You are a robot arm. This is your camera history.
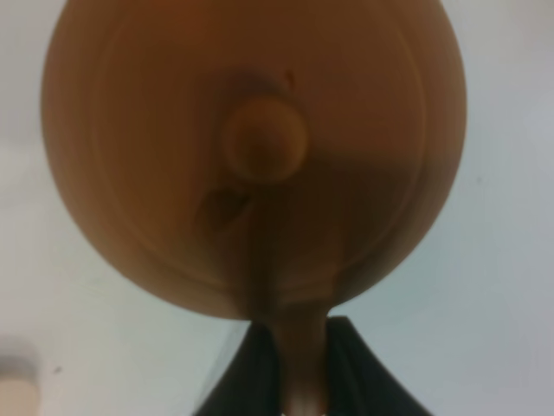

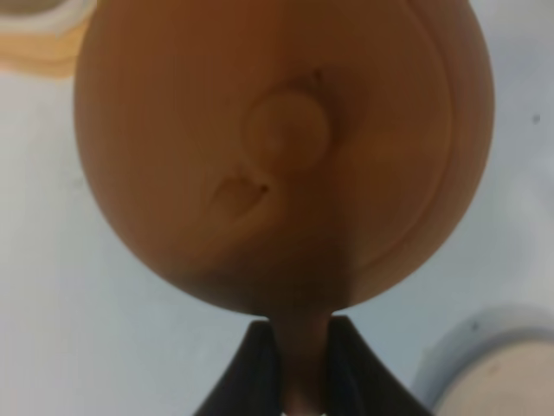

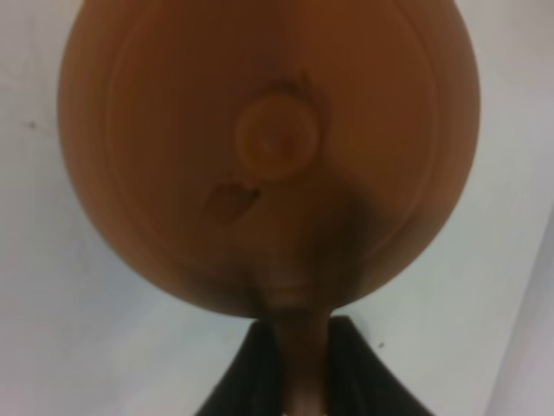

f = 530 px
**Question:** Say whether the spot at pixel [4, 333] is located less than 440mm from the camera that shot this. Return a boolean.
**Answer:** True

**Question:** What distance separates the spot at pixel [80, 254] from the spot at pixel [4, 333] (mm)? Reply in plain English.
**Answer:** Looks like 40mm.

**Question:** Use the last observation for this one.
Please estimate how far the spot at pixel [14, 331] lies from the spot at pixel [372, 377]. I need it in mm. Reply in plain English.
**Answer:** Approximately 162mm.

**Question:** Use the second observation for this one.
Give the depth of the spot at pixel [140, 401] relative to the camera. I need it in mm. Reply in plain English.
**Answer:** 247mm from the camera.

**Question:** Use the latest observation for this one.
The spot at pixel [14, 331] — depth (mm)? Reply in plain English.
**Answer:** Estimated at 201mm.

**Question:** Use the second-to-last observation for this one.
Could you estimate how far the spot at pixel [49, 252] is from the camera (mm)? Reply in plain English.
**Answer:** 222mm.

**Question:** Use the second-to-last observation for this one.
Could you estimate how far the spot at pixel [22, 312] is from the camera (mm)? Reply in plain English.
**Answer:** Somewhere near 227mm.

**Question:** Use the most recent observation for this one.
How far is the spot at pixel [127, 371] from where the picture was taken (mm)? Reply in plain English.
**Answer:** Close to 243mm.

